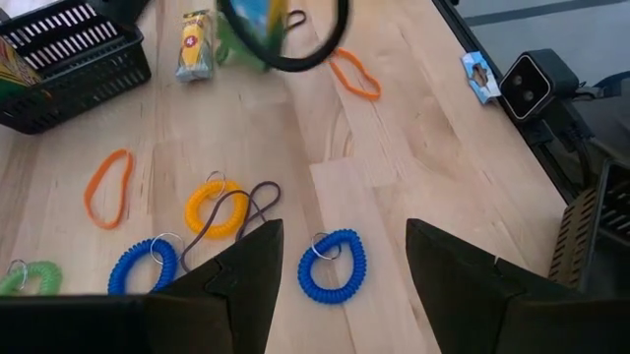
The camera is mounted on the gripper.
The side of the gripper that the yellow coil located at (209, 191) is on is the left.
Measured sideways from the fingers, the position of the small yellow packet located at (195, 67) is 5 inches to the left.
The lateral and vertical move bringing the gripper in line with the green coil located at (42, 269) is 9 inches to the left and 4 inches down.
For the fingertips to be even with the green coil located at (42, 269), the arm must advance 4 inches.
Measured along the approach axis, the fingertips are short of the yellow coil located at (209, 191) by 6 inches.
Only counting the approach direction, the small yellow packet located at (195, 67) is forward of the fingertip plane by 9 inches.
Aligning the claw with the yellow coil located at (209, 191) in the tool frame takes 4 inches to the left and 2 inches down.
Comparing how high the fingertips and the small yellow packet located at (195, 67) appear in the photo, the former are lower.
